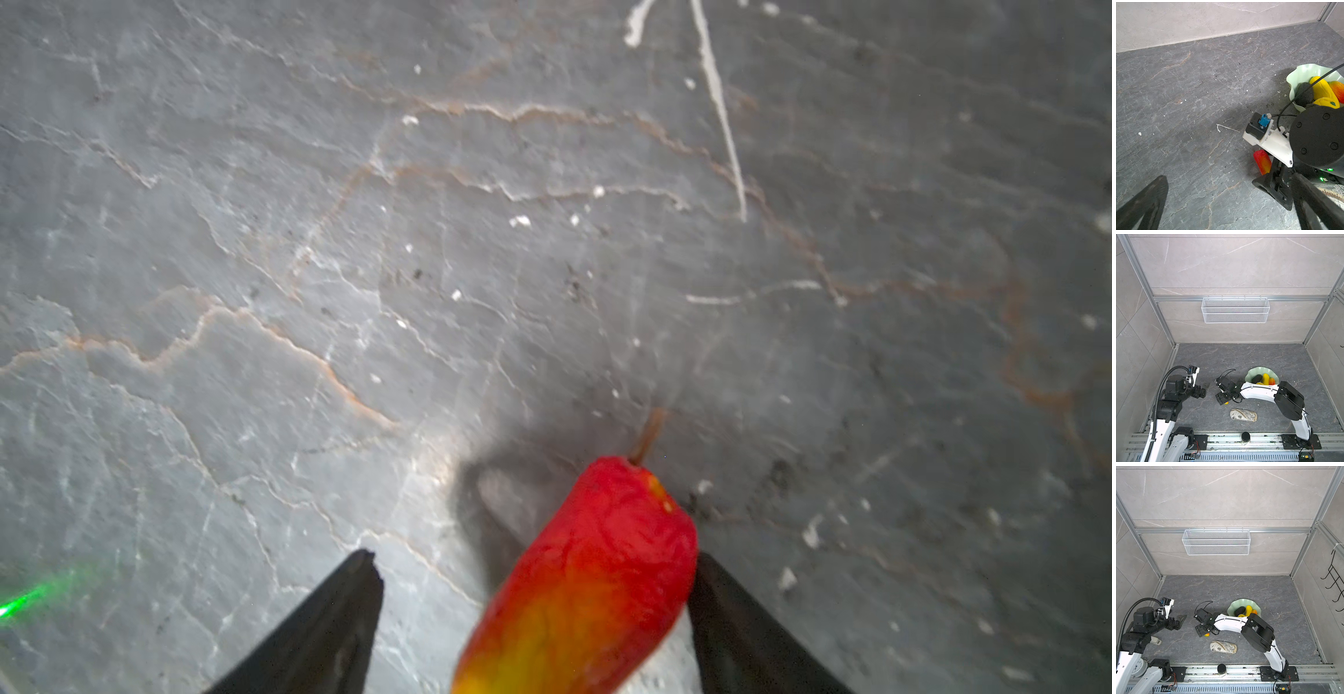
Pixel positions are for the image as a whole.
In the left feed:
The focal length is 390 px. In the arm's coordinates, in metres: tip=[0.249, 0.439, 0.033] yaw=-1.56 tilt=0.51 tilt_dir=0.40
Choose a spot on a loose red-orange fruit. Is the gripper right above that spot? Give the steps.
Loose red-orange fruit: at (589, 589)
Spot straight below the gripper: (532, 566)
Error right in the picture ≈ 0.015 m
Error up in the picture ≈ 0.004 m
Picture right, in the arm's axes = (cos(yaw), sin(yaw)) = (cos(-1.56), sin(-1.56)) = (0.011, -1.000)
Picture up, in the arm's axes = (-sin(yaw), cos(yaw)) = (1.000, 0.011)
Move = error right * picture right + error up * picture up = 0.015 * (0.011, -1.000) + 0.004 * (1.000, 0.011) = (0.004, -0.015) m
New position = tip + move = (0.249, 0.439) + (0.004, -0.015) = (0.253, 0.424) m
Length of the move = sqrt(0.004^2 + (-0.015)^2) = 0.016 m
Lined up (within 0.02 m)? 0.016 < 0.02, so yes
